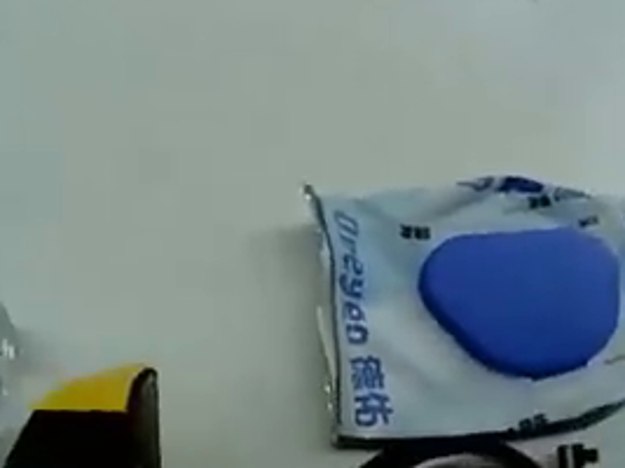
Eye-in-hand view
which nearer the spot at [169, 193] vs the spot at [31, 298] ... the spot at [31, 298]
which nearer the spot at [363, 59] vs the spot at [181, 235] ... the spot at [181, 235]
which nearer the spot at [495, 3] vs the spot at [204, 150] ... the spot at [204, 150]
